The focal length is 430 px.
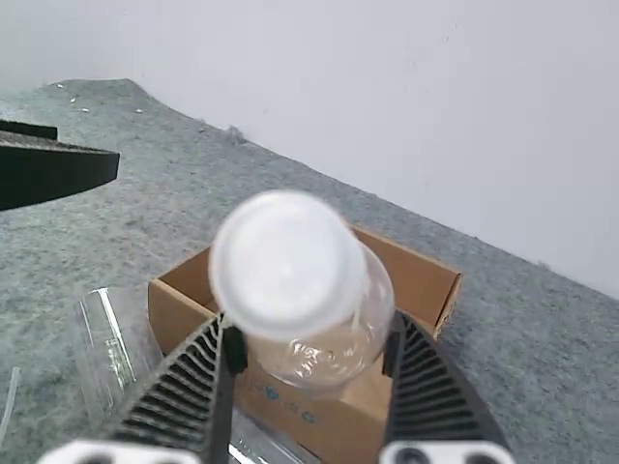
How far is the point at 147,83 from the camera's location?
0.718m

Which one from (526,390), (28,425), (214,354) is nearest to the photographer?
(214,354)

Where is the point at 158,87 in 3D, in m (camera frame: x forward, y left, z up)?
(0.709, 0.259, 0.236)

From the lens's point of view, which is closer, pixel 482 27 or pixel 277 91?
pixel 482 27

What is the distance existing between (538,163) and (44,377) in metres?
0.460

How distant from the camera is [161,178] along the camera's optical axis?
516 mm

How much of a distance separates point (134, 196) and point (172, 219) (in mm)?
60

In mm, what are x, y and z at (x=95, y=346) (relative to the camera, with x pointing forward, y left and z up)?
(284, 144, -73)

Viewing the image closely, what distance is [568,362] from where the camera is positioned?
1.187 ft

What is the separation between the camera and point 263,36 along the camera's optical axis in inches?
21.92

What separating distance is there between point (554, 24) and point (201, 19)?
17.15 inches

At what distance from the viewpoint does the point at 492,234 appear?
1.664 ft

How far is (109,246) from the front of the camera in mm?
390

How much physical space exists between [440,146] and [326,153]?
0.518ft

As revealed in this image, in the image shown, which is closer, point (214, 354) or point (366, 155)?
point (214, 354)

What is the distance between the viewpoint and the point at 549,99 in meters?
0.419

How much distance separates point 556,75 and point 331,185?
0.922ft

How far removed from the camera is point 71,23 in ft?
2.481

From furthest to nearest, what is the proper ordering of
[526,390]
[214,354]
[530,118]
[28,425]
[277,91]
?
[277,91], [530,118], [526,390], [28,425], [214,354]

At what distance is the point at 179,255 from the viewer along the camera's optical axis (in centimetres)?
39.8

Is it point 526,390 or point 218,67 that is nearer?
point 526,390

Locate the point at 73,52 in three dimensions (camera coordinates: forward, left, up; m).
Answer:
(0.791, 0.444, 0.327)

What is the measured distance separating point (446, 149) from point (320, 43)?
0.195 meters
